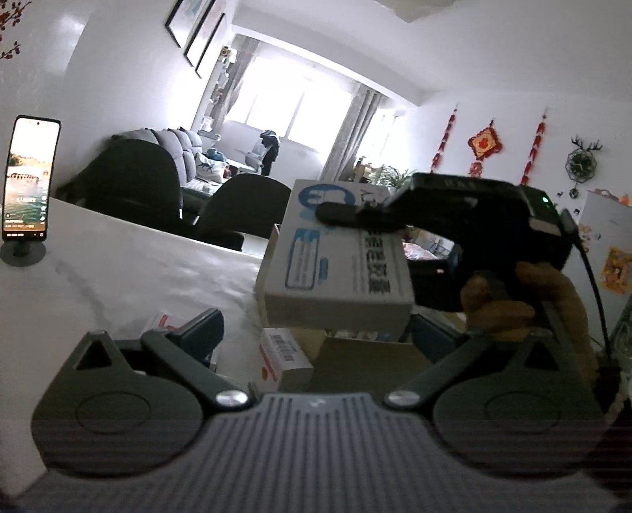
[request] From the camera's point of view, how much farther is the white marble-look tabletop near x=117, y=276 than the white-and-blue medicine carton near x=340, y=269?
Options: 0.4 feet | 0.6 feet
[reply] 0.6 feet
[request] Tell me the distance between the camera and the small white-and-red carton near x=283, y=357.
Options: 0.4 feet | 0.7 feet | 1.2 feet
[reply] 0.7 feet
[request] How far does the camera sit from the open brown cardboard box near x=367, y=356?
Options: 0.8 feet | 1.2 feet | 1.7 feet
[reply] 0.8 feet
